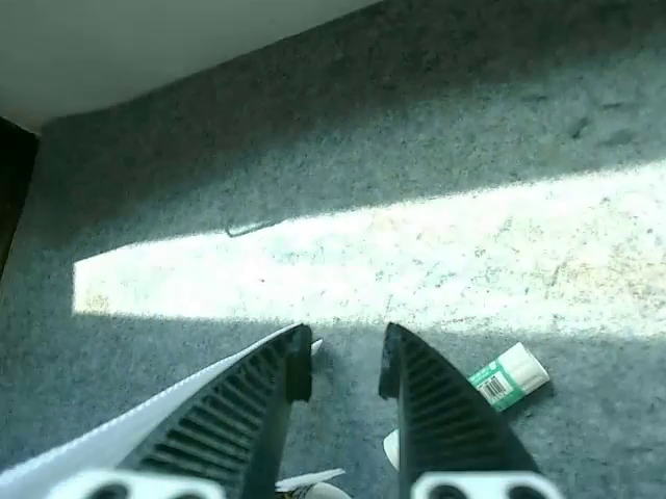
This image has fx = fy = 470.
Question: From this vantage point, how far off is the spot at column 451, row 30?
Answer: Roughly 29.7 cm.

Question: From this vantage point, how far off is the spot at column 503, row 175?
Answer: Roughly 25.0 cm.

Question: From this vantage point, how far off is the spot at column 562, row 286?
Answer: Roughly 21.8 cm.

